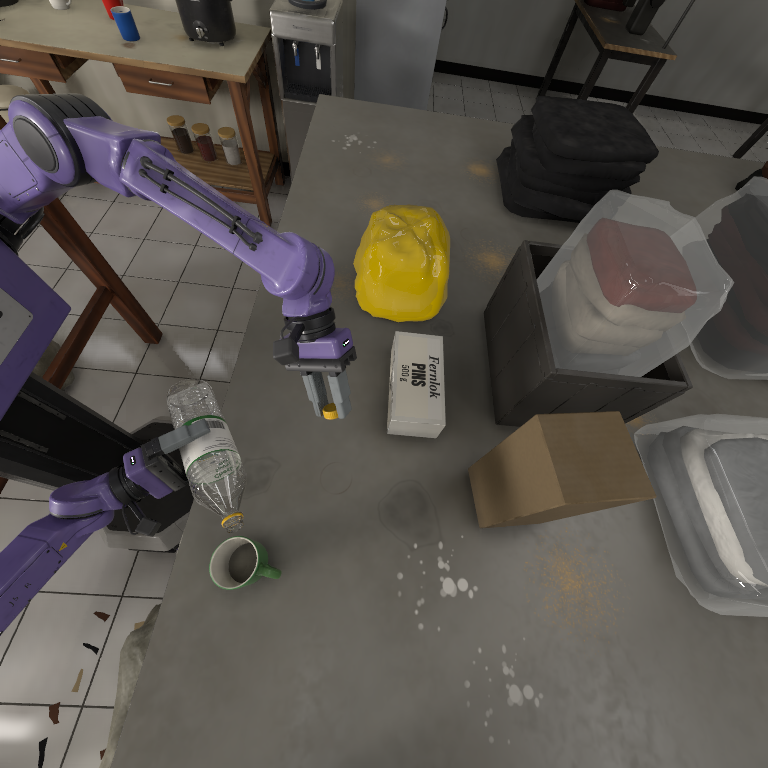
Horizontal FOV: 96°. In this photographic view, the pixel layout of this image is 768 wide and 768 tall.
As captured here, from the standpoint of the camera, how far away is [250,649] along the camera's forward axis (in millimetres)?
596

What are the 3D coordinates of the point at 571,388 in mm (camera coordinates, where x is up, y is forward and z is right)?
(-9, 670, 368)

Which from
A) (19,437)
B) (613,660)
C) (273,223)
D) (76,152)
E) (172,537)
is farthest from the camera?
(273,223)

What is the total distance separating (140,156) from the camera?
0.40 metres

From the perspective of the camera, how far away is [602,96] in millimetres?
3800

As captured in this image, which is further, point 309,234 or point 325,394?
point 309,234

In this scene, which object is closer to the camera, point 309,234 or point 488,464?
point 488,464

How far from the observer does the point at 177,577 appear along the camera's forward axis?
2.078 ft

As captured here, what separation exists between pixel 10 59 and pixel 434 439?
2.58 metres

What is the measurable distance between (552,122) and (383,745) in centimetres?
164.6

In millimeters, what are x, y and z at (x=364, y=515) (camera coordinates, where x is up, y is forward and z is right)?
(-277, 718, -41)

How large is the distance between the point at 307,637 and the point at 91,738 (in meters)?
1.16

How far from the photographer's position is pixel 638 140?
3.644ft

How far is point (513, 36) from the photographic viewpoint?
11.237 ft

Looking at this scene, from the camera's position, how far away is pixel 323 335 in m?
0.46

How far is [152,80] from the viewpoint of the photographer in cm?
161.9

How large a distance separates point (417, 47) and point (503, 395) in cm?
214.2

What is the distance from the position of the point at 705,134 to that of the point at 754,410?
179.62 inches

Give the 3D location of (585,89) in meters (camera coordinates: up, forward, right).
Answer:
(2.350, 2.727, 1.608)

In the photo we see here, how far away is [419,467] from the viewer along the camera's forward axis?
0.78 metres

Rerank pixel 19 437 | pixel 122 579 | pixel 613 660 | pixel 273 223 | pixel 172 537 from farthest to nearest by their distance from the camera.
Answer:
pixel 273 223, pixel 122 579, pixel 172 537, pixel 19 437, pixel 613 660

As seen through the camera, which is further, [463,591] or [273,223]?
[273,223]

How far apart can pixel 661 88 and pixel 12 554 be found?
5.91 m
